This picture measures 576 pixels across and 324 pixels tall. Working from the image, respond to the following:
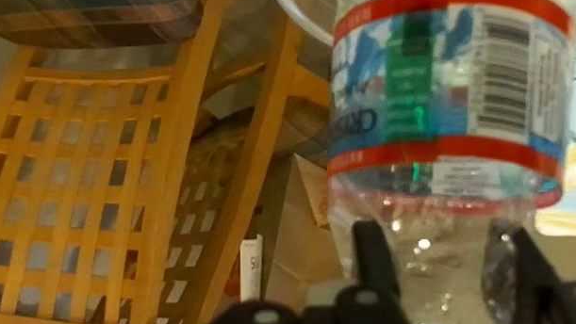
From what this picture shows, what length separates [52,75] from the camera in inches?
44.35

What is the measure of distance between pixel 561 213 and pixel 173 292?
0.65 metres

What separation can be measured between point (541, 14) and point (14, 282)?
1010 millimetres

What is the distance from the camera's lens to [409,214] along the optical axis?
0.495ft

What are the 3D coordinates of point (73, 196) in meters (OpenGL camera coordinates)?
(-0.316, -0.051, -1.034)

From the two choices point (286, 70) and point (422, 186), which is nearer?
point (422, 186)

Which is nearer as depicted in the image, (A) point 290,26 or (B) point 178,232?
(B) point 178,232

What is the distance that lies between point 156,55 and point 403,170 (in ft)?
3.19

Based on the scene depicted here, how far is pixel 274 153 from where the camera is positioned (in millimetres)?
1266

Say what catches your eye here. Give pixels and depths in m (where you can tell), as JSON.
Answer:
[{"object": "water bottle", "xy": [453, 81]}, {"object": "chair", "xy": [86, 193], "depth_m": 1.028}]

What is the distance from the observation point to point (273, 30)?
4.436 ft

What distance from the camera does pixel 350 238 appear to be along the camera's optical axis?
160 mm

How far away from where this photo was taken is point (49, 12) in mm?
1021

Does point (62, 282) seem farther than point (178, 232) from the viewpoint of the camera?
No

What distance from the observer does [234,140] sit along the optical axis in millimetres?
1216

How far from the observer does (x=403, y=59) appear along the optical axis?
0.498 ft

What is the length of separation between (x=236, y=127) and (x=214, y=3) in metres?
0.24

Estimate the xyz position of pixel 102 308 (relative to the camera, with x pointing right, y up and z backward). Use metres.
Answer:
(-0.257, -0.204, -0.967)
